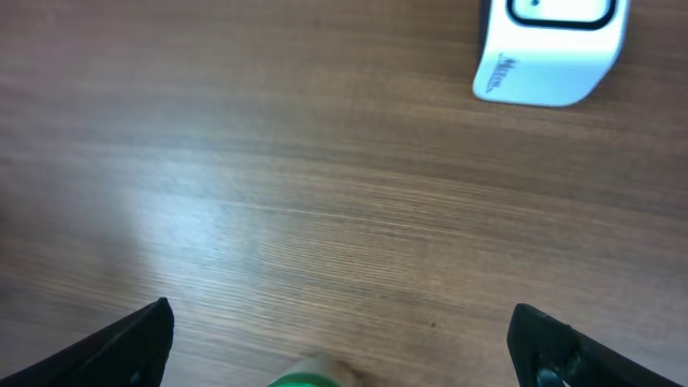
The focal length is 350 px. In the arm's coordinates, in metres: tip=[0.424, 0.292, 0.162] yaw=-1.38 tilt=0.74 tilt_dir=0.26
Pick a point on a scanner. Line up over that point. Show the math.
Scanner: at (548, 48)
Where the gripper would land: (356, 311)
Offset right in the image ≈ 0.140 m
Offset up in the image ≈ 0.180 m
Image right, in the arm's axes = (cos(yaw), sin(yaw)) = (cos(-1.38), sin(-1.38)) = (0.190, -0.982)
Image up, in the arm's axes = (-sin(yaw), cos(yaw)) = (0.982, 0.190)
Move = offset right × image right + offset up × image up = 0.140 × (0.190, -0.982) + 0.180 × (0.982, 0.190) = (0.203, -0.103) m
Goal = tip + move = (0.424, 0.292) + (0.203, -0.103) = (0.627, 0.189) m
Length of the move = √(0.203² + (-0.103)²) = 0.228 m
Lined up to begin with (within 0.02 m)? 0.228 ≥ 0.02, so no
